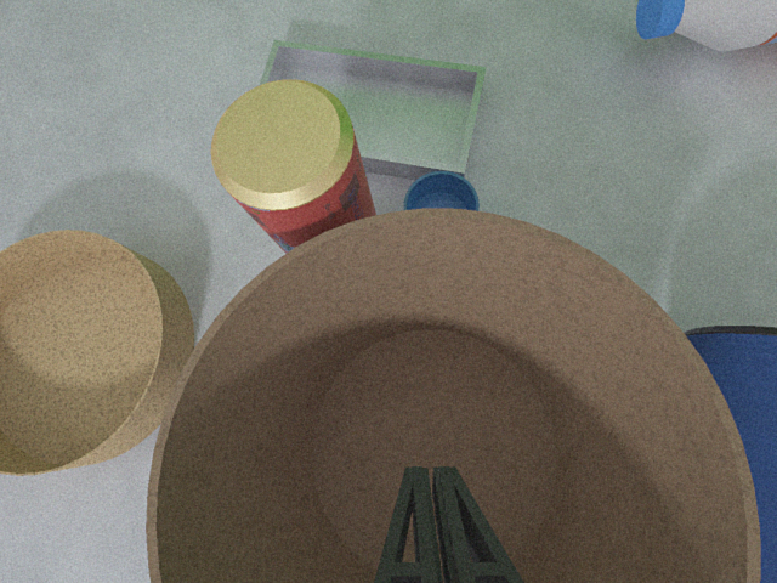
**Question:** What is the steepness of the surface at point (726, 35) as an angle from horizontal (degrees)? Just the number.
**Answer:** 84

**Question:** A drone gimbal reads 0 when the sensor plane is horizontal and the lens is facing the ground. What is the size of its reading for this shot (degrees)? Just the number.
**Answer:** 15

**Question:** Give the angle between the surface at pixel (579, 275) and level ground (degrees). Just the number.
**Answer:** 85

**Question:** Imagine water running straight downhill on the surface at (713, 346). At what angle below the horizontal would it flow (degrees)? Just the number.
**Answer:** 61

